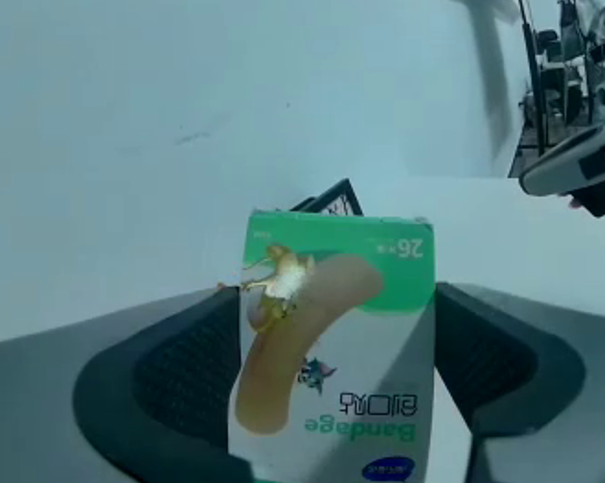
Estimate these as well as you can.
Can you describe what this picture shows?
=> A gripper with two dark fingers holds a green and white box upside down above a pale surface, with some dark equipment visible in the upper right corner.
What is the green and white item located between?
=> The two dark gripper fingers
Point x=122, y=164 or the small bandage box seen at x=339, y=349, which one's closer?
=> small bandage box seen at x=339, y=349
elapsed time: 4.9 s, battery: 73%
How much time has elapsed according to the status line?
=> 4.9 s
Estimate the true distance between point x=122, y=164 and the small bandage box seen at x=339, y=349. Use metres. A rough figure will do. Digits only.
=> 0.37
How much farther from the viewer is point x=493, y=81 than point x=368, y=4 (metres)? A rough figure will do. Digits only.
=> 0.95
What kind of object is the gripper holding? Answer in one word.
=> Box
